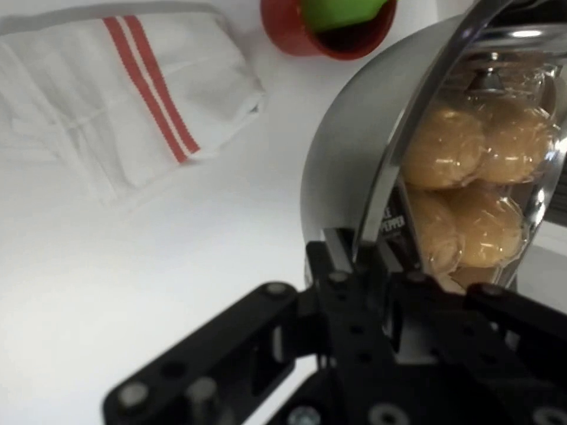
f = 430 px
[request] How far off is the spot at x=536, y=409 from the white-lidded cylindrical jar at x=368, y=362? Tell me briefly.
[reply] There isn't a white-lidded cylindrical jar in this view.
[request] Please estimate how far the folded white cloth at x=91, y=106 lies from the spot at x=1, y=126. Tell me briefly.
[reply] Around 2.5 inches.
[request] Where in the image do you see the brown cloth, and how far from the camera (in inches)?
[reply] I can't find the brown cloth in this picture.
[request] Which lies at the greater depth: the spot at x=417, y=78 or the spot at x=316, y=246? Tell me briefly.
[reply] The spot at x=316, y=246 is deeper.
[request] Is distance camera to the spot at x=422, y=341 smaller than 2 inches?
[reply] No
